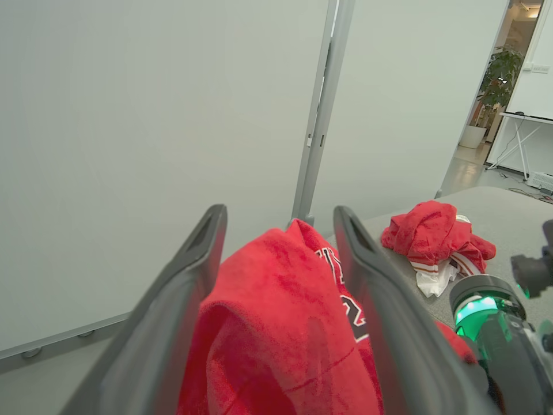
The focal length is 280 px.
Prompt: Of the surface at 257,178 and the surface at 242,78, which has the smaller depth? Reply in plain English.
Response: The surface at 242,78 is nearer.

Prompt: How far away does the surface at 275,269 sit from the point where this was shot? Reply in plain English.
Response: The camera is 13.2 centimeters from the surface at 275,269.

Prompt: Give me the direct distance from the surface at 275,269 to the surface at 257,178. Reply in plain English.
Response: Best guess: 60.2 centimeters.

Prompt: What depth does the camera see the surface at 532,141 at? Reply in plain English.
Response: I'd say 321.7 centimeters.

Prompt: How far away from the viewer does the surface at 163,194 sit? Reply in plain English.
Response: I'd estimate 58.6 centimeters.

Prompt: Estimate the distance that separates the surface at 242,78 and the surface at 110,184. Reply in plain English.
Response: Somewhere around 33.6 centimeters.

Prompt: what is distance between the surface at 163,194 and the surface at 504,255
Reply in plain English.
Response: It comes to 70.1 centimeters.

